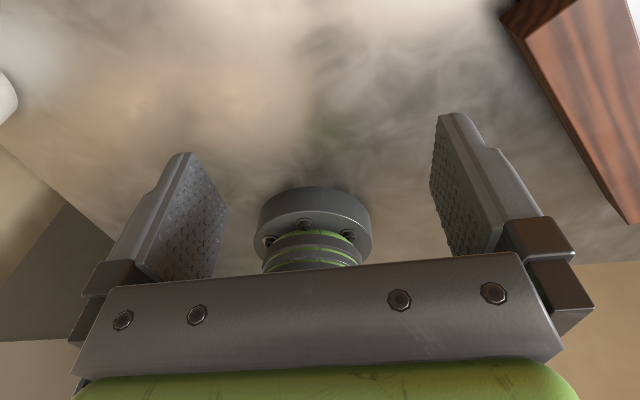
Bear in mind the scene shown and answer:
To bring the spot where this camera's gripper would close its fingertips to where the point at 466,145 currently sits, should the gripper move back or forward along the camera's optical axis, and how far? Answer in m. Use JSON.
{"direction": "back", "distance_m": 0.034}

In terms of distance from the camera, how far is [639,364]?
5.276 ft

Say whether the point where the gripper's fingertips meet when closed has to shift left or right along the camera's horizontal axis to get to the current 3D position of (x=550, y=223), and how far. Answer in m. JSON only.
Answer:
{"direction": "right", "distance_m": 0.055}

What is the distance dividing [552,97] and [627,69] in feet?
0.16

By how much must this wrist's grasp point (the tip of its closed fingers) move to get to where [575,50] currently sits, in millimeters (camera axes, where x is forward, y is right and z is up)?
(106, 199, 103)

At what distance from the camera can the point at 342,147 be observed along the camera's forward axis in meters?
0.37

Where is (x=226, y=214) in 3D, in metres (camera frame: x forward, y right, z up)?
(0.146, -0.045, -0.007)

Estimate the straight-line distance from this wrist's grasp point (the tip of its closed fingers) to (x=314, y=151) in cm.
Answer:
25.0

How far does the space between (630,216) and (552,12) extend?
0.32 m

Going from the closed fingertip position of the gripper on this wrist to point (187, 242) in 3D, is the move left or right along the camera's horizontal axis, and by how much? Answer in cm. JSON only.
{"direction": "left", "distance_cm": 4.8}

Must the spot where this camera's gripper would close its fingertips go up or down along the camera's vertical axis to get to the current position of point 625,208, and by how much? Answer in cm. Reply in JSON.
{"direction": "down", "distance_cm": 2.3}

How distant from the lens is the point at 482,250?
3.29 inches

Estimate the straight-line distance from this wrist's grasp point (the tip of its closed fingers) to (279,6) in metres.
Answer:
0.20

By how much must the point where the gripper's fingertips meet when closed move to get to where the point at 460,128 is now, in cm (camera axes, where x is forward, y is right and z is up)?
(-2.8, 4.8, 1.1)

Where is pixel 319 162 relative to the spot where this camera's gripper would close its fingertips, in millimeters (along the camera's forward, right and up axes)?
(259, 0, 35)

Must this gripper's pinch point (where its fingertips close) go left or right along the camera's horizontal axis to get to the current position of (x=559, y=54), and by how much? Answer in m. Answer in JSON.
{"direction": "right", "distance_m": 0.189}

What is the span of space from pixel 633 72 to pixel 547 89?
5.7cm

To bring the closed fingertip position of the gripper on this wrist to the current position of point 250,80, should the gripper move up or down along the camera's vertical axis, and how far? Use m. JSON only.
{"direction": "up", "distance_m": 0.108}

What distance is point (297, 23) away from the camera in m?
0.27

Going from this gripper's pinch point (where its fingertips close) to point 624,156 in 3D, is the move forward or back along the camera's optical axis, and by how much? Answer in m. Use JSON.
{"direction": "forward", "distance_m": 0.183}
